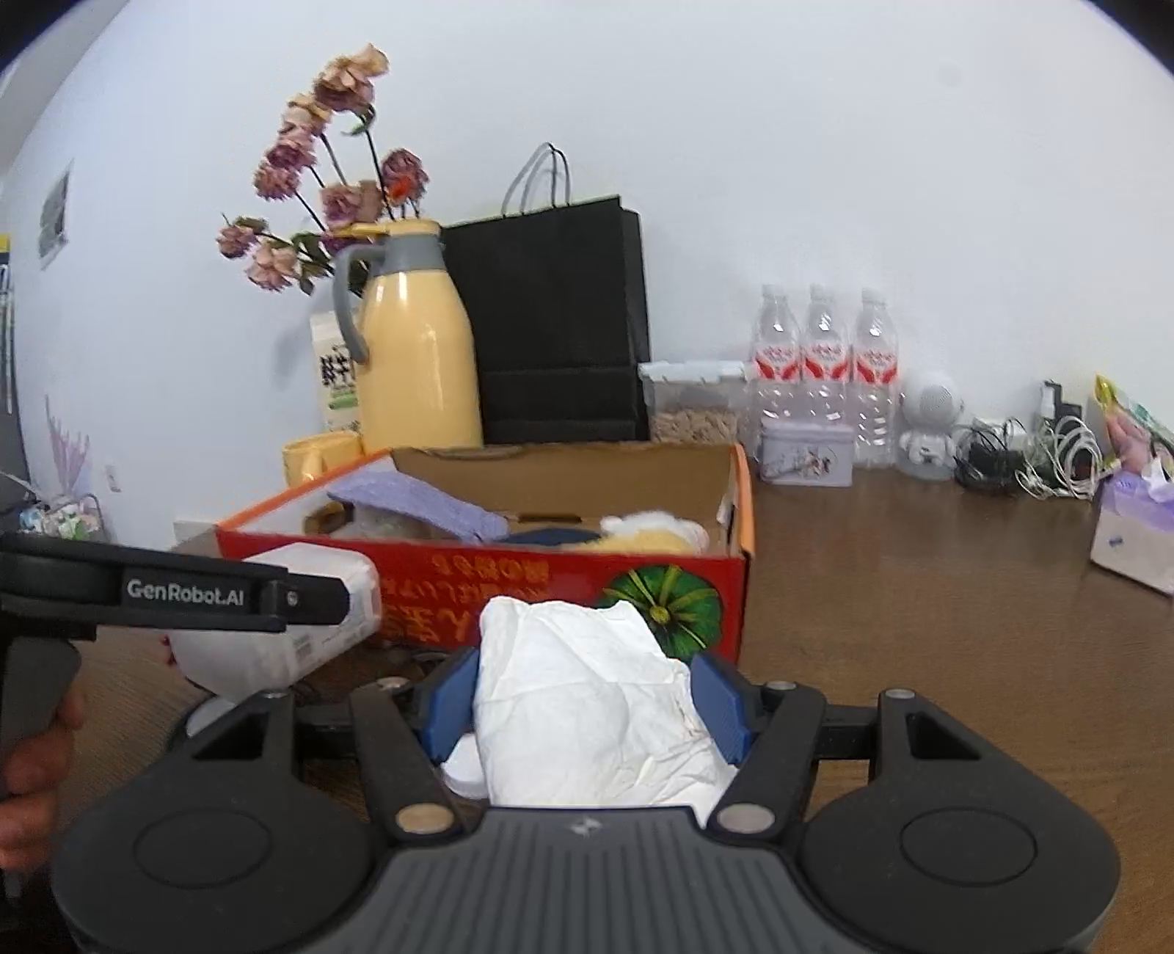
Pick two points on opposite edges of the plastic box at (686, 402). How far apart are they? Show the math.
Real size ≈ 11.4 cm
Edges: (646, 402), (748, 402)
Apparent size = 748 - 646 = 102 px
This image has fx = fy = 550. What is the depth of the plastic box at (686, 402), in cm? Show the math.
Depth = focal length × real size / apparent size = 550 × 11.4 / 102 = 61.5 cm
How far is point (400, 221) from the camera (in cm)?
49.8
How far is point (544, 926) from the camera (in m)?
0.041
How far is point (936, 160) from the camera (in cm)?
48.7
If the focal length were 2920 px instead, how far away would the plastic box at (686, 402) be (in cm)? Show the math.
Depth = focal length × real size / apparent size = 2920 × 11.4 / 102 = 326.4 cm
